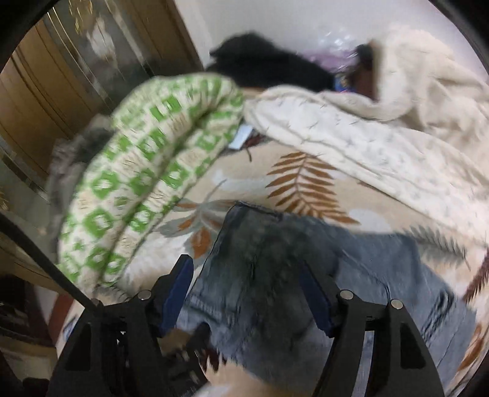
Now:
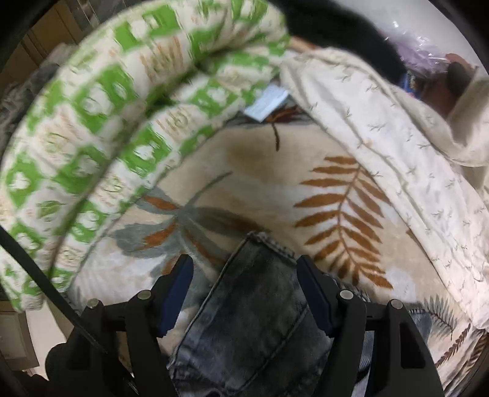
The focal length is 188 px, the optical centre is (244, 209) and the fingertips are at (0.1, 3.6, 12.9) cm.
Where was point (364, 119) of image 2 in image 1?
[301, 125]
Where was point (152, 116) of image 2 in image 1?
[176, 156]
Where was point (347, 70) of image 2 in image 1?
[282, 98]
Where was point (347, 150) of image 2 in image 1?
[295, 148]
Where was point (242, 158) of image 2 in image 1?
[231, 170]
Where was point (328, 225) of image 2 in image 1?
[289, 192]
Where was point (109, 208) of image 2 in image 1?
[156, 208]
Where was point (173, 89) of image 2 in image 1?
[185, 139]
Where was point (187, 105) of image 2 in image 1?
[194, 147]
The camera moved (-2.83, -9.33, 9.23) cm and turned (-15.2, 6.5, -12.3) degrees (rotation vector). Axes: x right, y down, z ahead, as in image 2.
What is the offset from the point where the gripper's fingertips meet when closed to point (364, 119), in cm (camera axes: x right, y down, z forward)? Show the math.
Same point in image 1: (301, 125)
Lens distortion: too large to triangulate
Depth by eye: about 16.4 cm
Right of the camera: about 13.7 cm
Down from the camera: about -10.3 cm
From the fingertips = (right, down, depth) - fingertips = (13.7, -10.3, 16.4) - (0.1, 3.6, 12.9) = (13.6, -13.9, 3.5) cm
Between the fingers? no
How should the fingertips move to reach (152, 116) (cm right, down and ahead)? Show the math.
Same point in image 1: (176, 156)
Lens distortion: too large to triangulate
Depth by eye: about 13.9 cm
Right of the camera: about -8.2 cm
Down from the camera: about -8.4 cm
From the fingertips = (right, down, depth) - fingertips = (-8.2, -8.4, 13.9) - (0.1, 3.6, 12.9) = (-8.3, -12.0, 1.0) cm
Between the fingers? no
